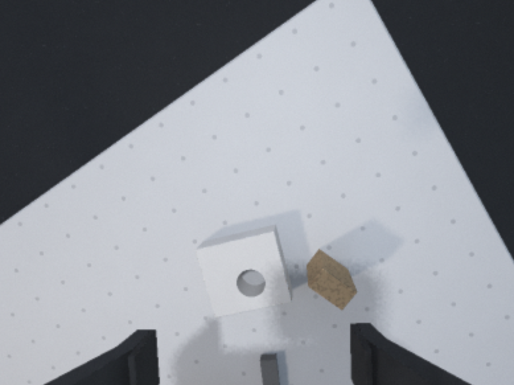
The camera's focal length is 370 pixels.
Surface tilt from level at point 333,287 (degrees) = 1
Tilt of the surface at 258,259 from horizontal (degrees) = 0
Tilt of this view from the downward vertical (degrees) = 10
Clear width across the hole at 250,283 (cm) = 2.4
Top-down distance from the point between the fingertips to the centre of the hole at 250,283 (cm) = 3.1
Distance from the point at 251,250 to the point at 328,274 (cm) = 6.4
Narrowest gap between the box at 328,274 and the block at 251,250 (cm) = 1.7
